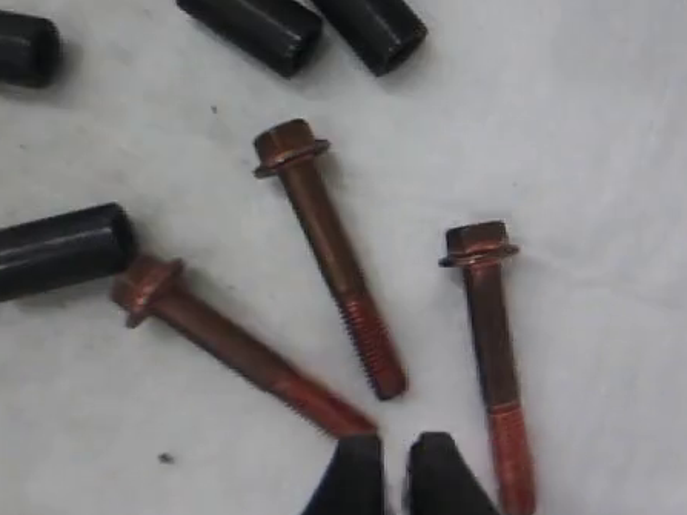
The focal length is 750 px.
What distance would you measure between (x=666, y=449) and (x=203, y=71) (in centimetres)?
15.5

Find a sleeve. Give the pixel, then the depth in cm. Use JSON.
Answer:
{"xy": [51, 248], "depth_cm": 18.4}

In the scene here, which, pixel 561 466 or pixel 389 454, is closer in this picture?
pixel 389 454

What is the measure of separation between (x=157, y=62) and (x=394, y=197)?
0.232 feet

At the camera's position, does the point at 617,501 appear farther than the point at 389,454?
Yes

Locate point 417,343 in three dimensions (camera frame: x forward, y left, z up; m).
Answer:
(0.193, -0.019, -0.022)

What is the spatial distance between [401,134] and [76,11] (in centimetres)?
9.0

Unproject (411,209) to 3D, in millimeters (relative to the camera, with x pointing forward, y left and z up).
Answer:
(195, -18, 12)

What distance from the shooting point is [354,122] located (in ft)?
0.645

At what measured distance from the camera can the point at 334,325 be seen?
19.5cm

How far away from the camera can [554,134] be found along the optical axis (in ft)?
0.635

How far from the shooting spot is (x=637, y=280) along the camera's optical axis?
191 mm

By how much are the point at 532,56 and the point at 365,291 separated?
7.6 cm

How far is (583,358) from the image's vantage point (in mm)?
191

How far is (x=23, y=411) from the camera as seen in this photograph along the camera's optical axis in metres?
0.198

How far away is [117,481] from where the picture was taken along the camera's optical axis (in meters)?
0.196

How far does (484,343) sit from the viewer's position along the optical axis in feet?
0.602
